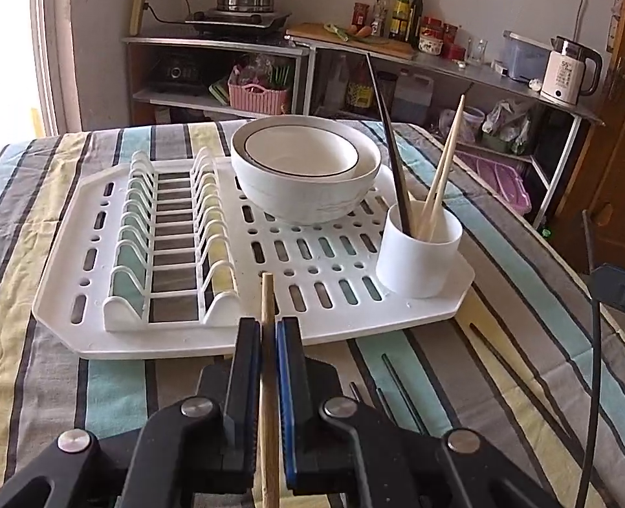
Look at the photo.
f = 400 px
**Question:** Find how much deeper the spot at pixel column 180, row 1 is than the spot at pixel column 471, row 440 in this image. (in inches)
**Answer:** 56.1 inches

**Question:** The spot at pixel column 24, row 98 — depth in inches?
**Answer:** 45.5 inches

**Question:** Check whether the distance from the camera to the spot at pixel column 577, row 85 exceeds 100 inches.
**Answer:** No

